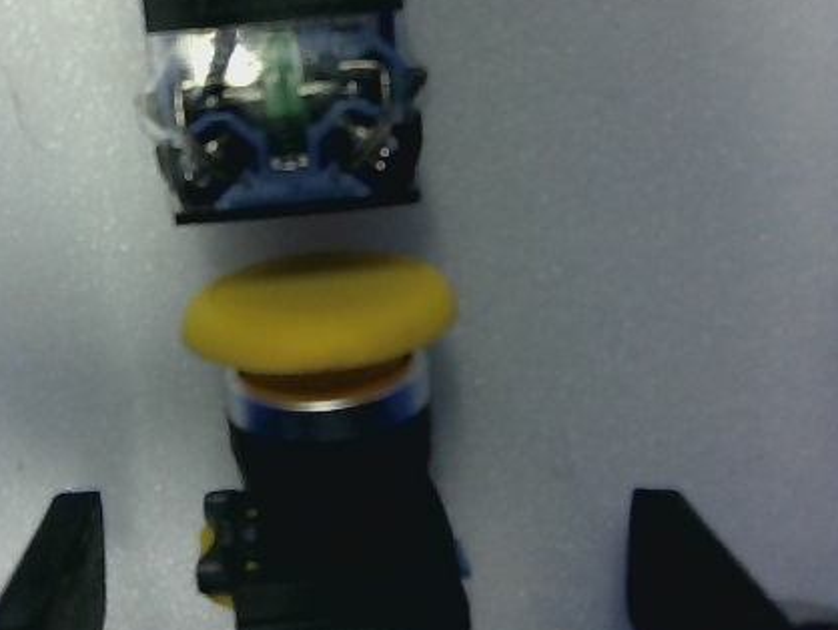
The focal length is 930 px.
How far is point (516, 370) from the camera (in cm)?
15.5
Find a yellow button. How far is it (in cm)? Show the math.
Pixel: (331, 309)
Endpoints: (186, 328), (453, 298)
Size in the image = sqrt((453 - 186)^2 + (328 - 298)^2) = 269 px
Real size ≈ 3.8 cm
Distance = focal length * real size / size in the image = 930 * 3.8 / 269 = 13.1 cm
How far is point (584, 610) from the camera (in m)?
0.161
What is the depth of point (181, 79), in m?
0.118
